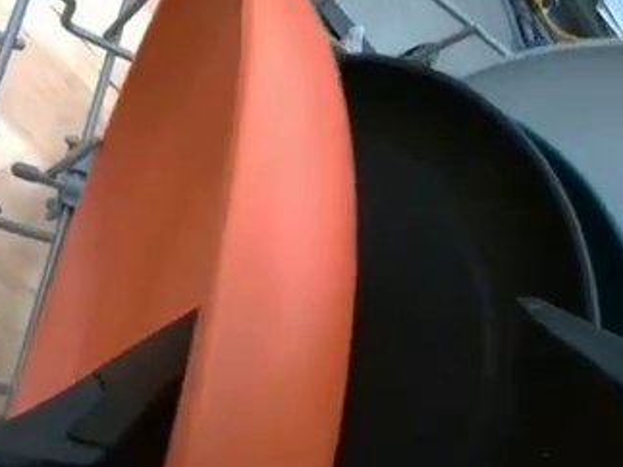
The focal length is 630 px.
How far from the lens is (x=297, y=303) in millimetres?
69

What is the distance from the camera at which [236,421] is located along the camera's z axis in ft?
0.206

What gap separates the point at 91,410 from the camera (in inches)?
2.59

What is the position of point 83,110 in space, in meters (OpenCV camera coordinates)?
(-0.109, -0.059, 0.298)

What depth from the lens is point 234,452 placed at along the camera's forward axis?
0.062 m

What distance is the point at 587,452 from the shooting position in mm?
82

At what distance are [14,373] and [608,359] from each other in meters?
0.240

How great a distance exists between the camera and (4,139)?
27.1cm

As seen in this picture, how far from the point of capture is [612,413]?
3.00 inches

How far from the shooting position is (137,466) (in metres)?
0.063

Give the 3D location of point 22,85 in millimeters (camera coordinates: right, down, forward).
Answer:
(-131, -67, 281)

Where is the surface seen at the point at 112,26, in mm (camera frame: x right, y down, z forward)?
(-100, -104, 310)

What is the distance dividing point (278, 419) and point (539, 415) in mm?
49

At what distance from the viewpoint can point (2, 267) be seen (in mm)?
261
